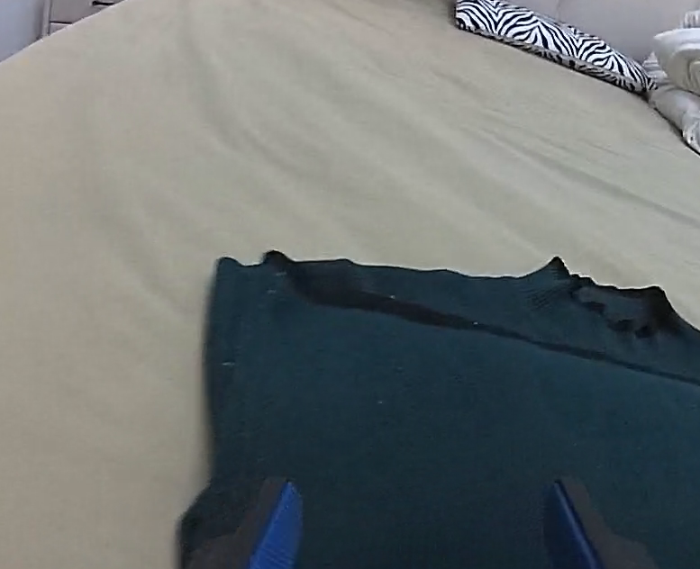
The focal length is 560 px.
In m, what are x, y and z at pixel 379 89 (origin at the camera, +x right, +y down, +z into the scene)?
(0.030, -0.226, 0.612)

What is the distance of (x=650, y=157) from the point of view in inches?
30.74

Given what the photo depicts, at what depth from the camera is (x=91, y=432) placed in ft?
0.641

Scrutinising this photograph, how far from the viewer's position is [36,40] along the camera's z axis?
1407 millimetres

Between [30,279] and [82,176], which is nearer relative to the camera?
[30,279]

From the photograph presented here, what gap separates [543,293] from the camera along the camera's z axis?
13.56 inches

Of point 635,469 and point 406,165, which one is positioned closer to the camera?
point 635,469

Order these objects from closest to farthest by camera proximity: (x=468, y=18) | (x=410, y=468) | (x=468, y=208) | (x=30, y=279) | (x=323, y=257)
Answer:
(x=410, y=468) < (x=30, y=279) < (x=323, y=257) < (x=468, y=208) < (x=468, y=18)

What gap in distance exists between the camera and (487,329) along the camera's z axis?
11.59 inches

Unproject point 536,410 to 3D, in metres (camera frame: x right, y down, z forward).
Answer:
(0.089, 0.060, 0.248)

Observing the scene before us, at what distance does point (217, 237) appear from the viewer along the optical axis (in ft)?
1.027

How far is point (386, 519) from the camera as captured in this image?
7.36 inches

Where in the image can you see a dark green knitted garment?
(534, 485)

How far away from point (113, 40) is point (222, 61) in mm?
141

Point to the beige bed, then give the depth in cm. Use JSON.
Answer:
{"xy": [57, 222], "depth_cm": 28.8}

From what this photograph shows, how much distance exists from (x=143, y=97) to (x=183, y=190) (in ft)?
0.540

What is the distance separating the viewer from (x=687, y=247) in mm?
523

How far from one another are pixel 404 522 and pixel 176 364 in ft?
0.391

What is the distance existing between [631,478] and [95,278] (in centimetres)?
28.2
